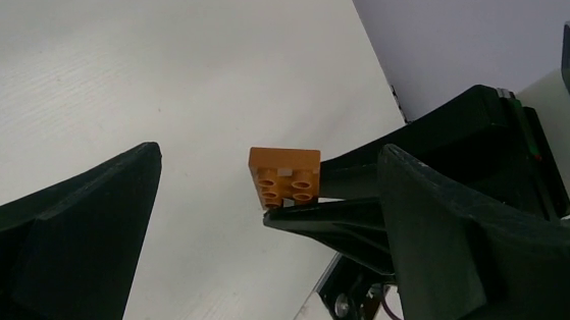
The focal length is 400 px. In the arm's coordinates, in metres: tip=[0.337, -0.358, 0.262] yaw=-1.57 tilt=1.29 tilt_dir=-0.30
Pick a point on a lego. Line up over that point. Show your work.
Lego: at (285, 175)
Going straight down, the gripper lands at: (58, 184)
Gap right in the picture ~ 0.028 m
Gap up in the picture ~ -0.005 m (measured in the arm's xy plane; from this camera angle, the point appears above the landing spot)
Picture right, in the arm's axes = (cos(yaw), sin(yaw)) = (cos(-1.57), sin(-1.57)) = (0.001, -1.000)
Picture up, in the arm's axes = (-sin(yaw), cos(yaw)) = (1.000, 0.001)
Move = gap right * picture right + gap up * picture up = 0.028 * (0.001, -1.000) + (-0.005) * (1.000, 0.001) = (-0.005, -0.028) m
New position = tip + move = (0.337, -0.358) + (-0.005, -0.028) = (0.332, -0.386) m
Length of the move = sqrt((-0.005)**2 + (-0.028)**2) = 0.028 m
Already lined up (within 0.02 m)? 0.028 >= 0.02, so no
